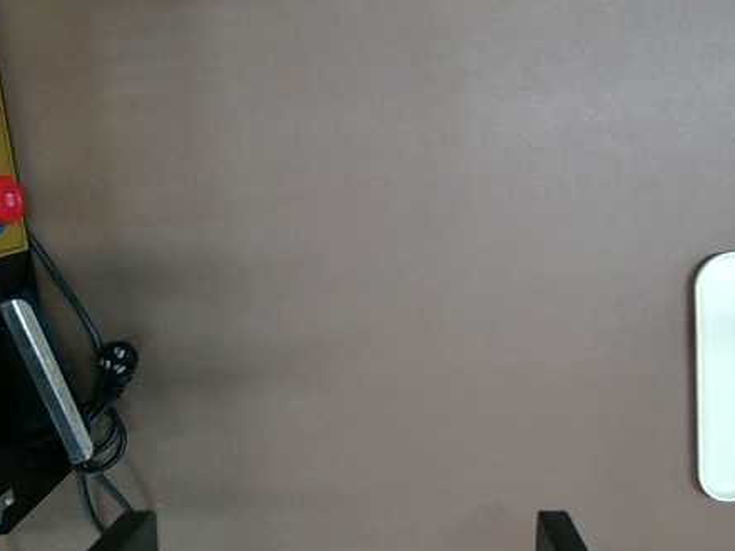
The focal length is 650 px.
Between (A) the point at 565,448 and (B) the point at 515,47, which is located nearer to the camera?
(B) the point at 515,47

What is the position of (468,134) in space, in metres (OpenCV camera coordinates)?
(0.090, -0.124, 0.568)

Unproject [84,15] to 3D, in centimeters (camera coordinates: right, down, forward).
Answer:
(-23.6, -21.7, 56.4)

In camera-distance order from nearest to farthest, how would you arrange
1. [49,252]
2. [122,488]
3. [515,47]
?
[515,47] → [49,252] → [122,488]

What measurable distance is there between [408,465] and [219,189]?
31.5cm

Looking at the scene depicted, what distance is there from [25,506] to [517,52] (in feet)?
1.834

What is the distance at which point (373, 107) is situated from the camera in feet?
1.864

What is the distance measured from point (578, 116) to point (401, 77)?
0.522 ft

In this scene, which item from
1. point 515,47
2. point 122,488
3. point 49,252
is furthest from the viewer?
point 122,488

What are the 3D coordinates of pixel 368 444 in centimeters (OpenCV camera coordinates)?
(0.1, 16.5, 62.7)

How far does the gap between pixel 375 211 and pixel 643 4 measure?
11.51 inches

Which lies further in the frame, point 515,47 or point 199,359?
point 199,359

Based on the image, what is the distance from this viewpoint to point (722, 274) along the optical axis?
577mm

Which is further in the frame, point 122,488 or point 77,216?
point 122,488

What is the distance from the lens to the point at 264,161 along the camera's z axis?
22.82 inches

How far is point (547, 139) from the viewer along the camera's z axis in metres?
0.566

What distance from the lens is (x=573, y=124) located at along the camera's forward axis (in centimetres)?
56.2

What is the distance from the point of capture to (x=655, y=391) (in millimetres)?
606

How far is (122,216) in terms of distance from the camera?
1.942 feet

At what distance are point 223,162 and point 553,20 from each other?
12.27 inches

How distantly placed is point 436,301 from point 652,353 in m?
0.214

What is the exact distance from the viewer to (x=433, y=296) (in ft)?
1.956

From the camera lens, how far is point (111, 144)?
22.86 inches
